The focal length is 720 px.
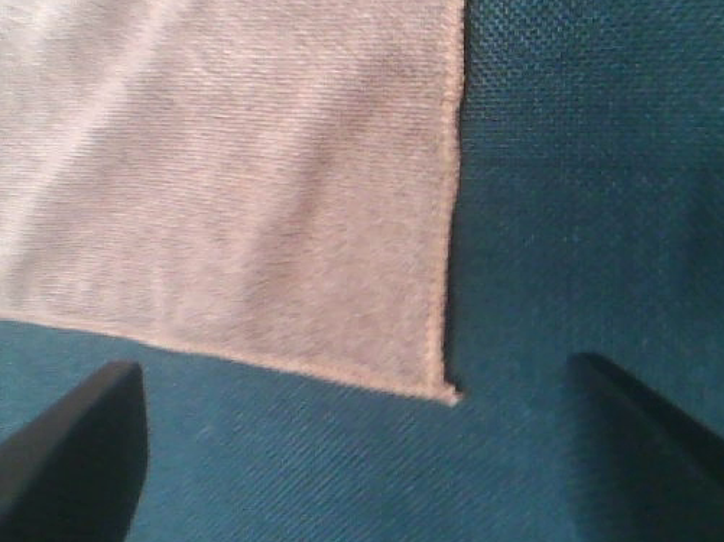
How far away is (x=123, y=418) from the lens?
10.9cm

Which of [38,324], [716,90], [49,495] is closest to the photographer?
[49,495]

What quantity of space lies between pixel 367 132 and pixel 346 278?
42 millimetres

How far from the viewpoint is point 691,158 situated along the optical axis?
0.538ft

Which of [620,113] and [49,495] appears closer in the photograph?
[49,495]

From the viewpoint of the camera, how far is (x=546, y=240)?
0.182 meters

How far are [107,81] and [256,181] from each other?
6.4 cm

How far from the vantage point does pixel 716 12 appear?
6.15 inches

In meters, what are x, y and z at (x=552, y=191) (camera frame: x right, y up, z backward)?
(0.047, 0.020, -0.179)

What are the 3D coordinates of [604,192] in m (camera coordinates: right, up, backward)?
(0.058, 0.019, -0.173)

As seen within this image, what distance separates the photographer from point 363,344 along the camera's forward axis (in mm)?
210

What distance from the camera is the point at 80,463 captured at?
9.4 cm

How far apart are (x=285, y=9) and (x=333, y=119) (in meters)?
0.034

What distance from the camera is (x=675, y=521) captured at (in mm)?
86

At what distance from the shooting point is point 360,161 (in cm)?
19.9

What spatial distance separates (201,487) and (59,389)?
68 mm

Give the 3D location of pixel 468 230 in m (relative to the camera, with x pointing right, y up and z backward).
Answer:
(0.028, 0.011, -0.190)

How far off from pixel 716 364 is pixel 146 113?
0.175 m

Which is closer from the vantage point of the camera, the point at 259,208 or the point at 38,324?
the point at 259,208

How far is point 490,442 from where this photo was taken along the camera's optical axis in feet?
0.654

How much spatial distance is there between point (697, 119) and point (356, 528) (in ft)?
0.487

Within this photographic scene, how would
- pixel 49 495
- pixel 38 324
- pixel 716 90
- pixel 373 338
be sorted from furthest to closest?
pixel 38 324 > pixel 373 338 > pixel 716 90 > pixel 49 495

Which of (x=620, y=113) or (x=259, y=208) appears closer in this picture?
(x=620, y=113)
